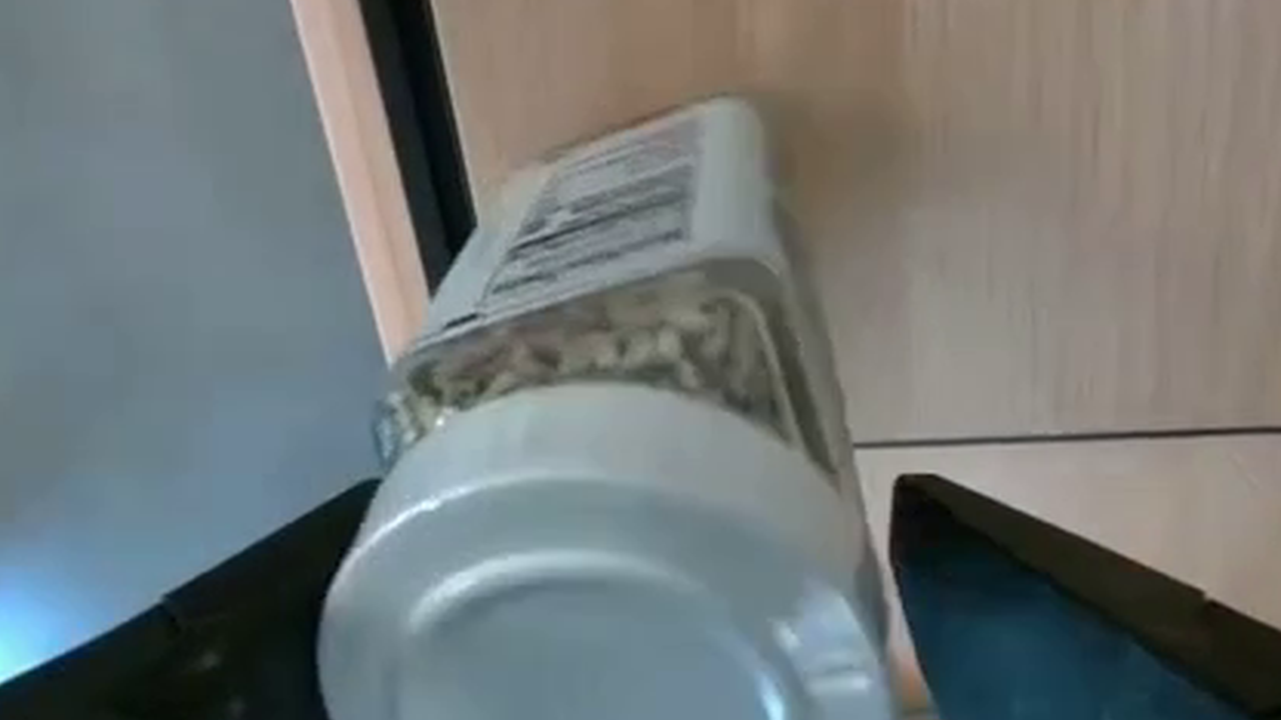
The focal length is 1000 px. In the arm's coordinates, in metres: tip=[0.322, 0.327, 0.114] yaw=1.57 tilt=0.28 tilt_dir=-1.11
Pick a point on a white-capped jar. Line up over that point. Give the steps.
White-capped jar: at (602, 641)
Going straight down, the gripper lands at: (655, 522)
Gap right in the image ≈ 0.002 m
Gap up in the image ≈ 0.018 m, ignoring height (the point only appears below the landing spot because of the viewpoint)
Image right, in the arm's axes = (cos(yaw), sin(yaw)) = (cos(1.57), sin(1.57)) = (0.001, 1.000)
Image up, in the arm's axes = (-sin(yaw), cos(yaw)) = (-1.000, 0.001)
Move = gap right * image right + gap up * image up = 0.002 * (0.001, 1.000) + 0.018 * (-1.000, 0.001) = (-0.018, 0.002) m
New position = tip + move = (0.322, 0.327) + (-0.018, 0.002) = (0.304, 0.329) m
Length of the move = sqrt((-0.018)^2 + 0.002^2) = 0.018 m
Already lined up (within 0.02 m)? 0.018 < 0.02, so yes
